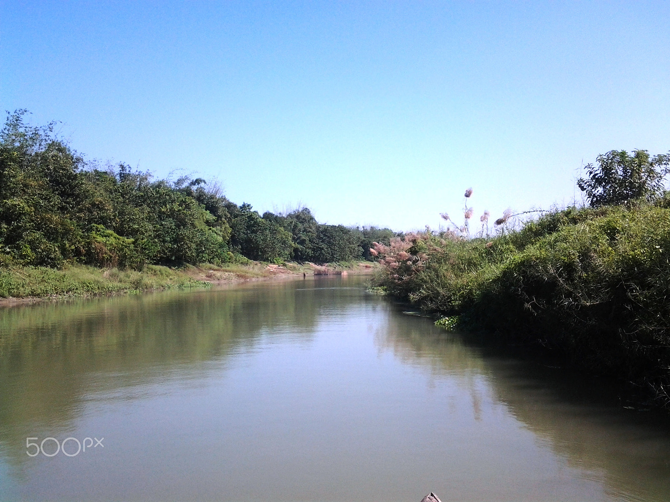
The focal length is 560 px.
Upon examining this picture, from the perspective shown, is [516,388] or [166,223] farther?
[166,223]

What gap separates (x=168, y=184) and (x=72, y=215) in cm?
2985

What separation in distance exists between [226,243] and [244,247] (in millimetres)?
3507

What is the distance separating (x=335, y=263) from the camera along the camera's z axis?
7581 cm

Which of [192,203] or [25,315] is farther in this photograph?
[192,203]

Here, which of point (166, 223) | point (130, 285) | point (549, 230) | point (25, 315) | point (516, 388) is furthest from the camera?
point (166, 223)

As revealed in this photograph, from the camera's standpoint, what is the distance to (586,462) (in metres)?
6.14

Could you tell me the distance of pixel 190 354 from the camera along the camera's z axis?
40.4ft

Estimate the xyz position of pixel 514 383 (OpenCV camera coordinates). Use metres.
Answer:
(3.06, 2.27, 9.57)

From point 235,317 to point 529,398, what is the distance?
12698 mm

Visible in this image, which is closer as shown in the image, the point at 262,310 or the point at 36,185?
the point at 262,310

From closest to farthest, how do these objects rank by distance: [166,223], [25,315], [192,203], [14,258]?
[25,315] → [14,258] → [166,223] → [192,203]

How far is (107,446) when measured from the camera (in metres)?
6.66

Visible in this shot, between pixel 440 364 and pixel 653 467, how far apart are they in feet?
18.0

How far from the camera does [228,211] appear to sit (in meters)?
65.8

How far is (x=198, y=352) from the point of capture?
12672mm

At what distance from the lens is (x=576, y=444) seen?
668 cm

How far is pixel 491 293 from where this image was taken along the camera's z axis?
13758 mm

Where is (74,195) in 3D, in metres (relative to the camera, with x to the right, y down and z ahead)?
(-16.09, -3.45, 34.62)

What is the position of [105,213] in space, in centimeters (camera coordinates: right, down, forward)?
(-1470, -240, 3597)

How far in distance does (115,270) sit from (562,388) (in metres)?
29.0

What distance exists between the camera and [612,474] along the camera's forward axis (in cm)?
584

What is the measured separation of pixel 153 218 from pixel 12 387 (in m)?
34.7
